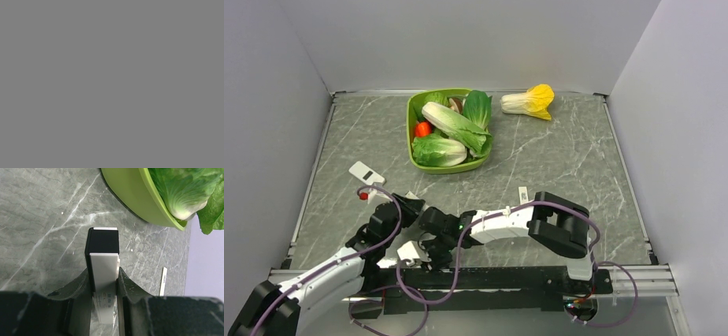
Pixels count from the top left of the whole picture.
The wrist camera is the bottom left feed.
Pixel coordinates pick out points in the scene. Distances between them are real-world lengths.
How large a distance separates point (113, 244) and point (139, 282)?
0.799 ft

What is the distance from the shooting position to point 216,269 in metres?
0.691

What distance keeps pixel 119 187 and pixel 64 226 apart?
0.102 m

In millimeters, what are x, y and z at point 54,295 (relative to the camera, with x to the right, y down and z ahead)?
(-30, 22, 71)

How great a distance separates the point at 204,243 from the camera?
0.763 metres

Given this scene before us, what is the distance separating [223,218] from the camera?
24.9 cm

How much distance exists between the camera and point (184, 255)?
0.679 m

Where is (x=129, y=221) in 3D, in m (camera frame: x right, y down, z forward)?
(0.036, -0.063, 0.274)

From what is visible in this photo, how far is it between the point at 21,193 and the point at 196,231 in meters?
0.907

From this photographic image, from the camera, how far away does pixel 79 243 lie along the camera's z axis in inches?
7.18

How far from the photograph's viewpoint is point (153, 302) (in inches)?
1.35

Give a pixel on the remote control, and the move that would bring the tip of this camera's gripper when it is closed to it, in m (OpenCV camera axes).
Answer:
[103,259], offset (0.001, -0.013, -0.058)

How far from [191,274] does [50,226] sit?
799 mm

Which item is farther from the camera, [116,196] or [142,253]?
[142,253]

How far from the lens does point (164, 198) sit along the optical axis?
0.188 m

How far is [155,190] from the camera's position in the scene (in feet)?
0.565

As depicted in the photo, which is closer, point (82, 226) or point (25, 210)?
point (25, 210)

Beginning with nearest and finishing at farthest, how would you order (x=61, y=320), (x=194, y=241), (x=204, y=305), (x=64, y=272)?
(x=204, y=305) → (x=61, y=320) → (x=64, y=272) → (x=194, y=241)
